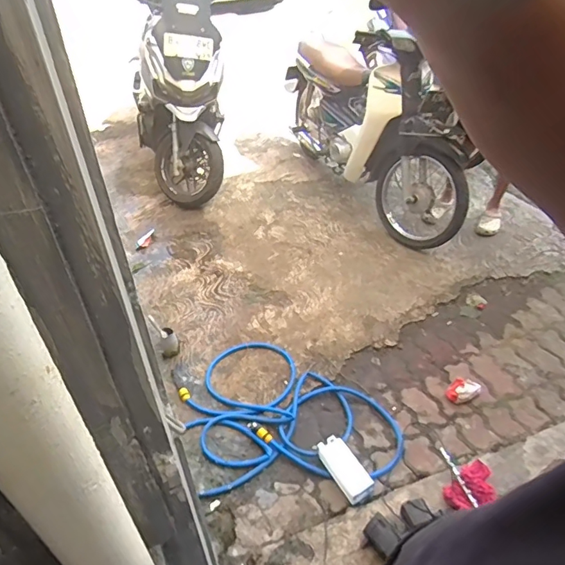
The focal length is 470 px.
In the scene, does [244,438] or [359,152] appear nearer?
[244,438]

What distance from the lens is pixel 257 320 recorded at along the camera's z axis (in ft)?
7.21

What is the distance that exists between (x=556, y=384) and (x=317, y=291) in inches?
41.18

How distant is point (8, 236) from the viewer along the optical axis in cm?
32.3

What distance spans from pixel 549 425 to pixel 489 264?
3.075ft

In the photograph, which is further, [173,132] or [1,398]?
[173,132]

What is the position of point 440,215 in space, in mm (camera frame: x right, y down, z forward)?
(839, -363, 2557)

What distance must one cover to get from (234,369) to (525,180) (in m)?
1.81

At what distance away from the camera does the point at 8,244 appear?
1.074 feet

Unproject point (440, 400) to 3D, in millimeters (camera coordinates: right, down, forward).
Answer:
(600, 448, 1860)

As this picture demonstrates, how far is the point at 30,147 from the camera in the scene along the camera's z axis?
0.989ft

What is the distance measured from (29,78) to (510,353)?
6.929ft

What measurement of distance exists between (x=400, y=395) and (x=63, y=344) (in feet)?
5.48

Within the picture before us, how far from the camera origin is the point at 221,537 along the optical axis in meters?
1.51

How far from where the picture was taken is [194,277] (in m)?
2.43

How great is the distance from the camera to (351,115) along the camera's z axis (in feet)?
8.88

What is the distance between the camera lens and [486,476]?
1.59 meters

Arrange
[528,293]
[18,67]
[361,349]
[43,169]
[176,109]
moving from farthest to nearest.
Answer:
[176,109], [528,293], [361,349], [43,169], [18,67]

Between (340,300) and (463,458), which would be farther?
(340,300)

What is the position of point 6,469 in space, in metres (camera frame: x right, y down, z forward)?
(-0.206, 0.139, 0.338)

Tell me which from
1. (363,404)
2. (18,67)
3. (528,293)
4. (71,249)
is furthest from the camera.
(528,293)

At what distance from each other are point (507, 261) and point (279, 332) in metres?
1.27

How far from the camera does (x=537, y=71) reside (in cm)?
22.0
